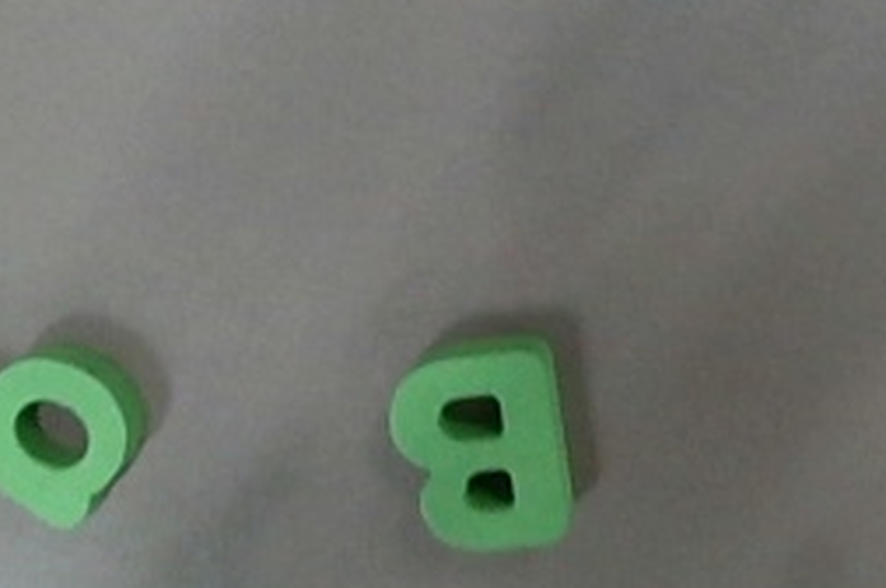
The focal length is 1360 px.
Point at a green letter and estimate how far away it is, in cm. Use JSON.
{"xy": [478, 404], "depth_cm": 21.3}
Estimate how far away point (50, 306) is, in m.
0.209
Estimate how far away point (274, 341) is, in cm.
21.0
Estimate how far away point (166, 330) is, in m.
0.210
